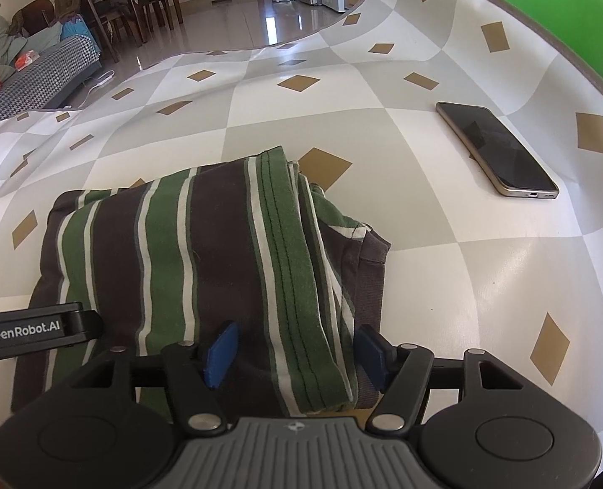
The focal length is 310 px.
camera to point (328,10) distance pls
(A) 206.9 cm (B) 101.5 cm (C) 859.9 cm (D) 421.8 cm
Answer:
(A) 206.9 cm
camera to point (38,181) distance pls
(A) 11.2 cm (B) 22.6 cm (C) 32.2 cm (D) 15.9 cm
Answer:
(C) 32.2 cm
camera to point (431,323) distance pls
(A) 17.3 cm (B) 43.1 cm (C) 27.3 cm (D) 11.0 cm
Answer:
(A) 17.3 cm
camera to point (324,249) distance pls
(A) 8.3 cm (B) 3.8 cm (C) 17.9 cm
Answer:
(C) 17.9 cm
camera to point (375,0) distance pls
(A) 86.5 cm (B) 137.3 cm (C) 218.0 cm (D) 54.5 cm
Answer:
(D) 54.5 cm
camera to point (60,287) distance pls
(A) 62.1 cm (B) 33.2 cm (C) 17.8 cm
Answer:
(C) 17.8 cm
